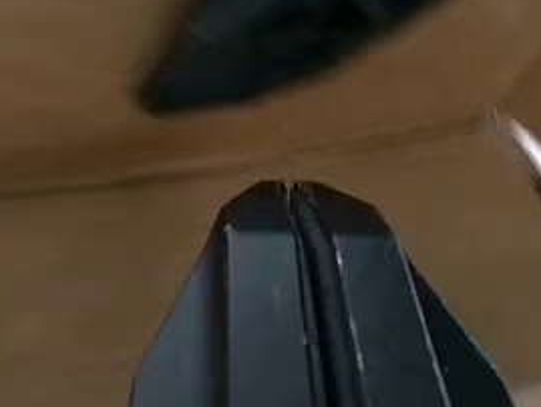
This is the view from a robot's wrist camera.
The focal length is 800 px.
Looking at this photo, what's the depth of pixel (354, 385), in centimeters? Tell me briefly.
The camera is separated from pixel (354, 385) by 6.3 cm.

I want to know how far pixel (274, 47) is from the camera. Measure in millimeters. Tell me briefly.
The range from the camera to pixel (274, 47) is 128 mm.

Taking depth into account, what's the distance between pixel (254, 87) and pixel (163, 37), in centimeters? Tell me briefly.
In the real scene, pixel (254, 87) and pixel (163, 37) are separated by 1.9 cm, point to point.

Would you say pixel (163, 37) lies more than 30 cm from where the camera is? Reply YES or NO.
NO.

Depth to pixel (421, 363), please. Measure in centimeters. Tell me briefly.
The range from the camera to pixel (421, 363) is 6.5 cm.

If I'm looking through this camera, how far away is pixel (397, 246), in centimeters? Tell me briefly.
Pixel (397, 246) sits 7.6 cm from the camera.

